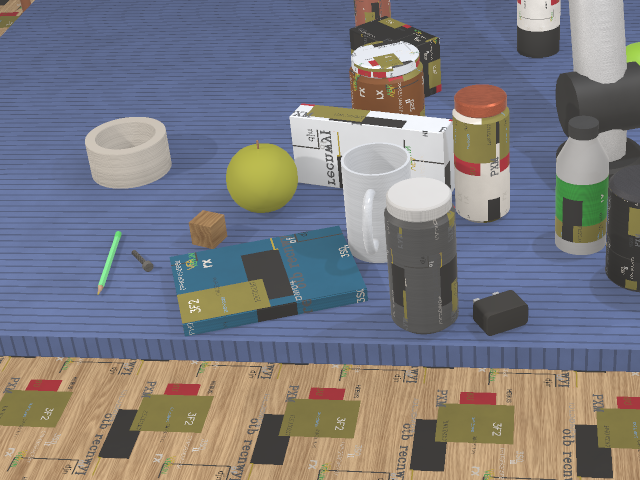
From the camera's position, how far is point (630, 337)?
114.8cm

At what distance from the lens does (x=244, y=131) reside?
5.220 ft

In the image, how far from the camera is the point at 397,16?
188.3 centimetres

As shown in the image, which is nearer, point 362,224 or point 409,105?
point 362,224

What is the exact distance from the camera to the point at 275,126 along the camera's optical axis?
1595 millimetres

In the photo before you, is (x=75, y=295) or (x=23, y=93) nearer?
(x=75, y=295)

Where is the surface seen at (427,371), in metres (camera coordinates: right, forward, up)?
(0.230, 2.582, -0.281)

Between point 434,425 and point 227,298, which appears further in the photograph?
point 434,425

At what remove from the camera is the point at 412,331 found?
1.18m

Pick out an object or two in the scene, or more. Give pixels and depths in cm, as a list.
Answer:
- box [357,127]: 138.4 cm
- book [266,280]: 125.8 cm

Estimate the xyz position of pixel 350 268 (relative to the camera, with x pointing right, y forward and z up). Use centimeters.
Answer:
(3.2, 126.3, -3.0)

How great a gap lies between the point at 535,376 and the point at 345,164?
1.37 metres

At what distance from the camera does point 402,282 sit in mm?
1150

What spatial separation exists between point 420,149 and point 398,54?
138 millimetres

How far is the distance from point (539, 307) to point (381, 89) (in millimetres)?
357

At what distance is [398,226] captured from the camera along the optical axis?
1118mm

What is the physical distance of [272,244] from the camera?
1317 mm

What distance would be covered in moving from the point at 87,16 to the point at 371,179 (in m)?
0.93
